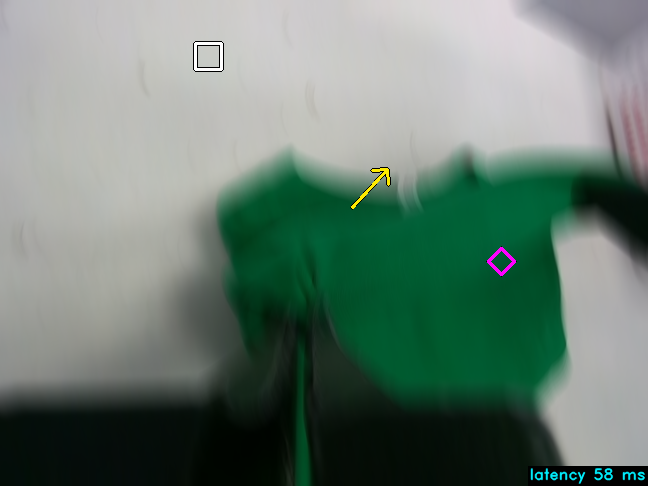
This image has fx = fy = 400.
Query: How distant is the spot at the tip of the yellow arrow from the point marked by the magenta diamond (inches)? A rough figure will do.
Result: About 5 in.
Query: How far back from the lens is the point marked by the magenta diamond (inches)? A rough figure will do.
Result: About 7 in.
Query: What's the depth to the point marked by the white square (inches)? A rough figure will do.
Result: About 8 in.
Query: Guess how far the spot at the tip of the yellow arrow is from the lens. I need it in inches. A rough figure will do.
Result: About 11 in.
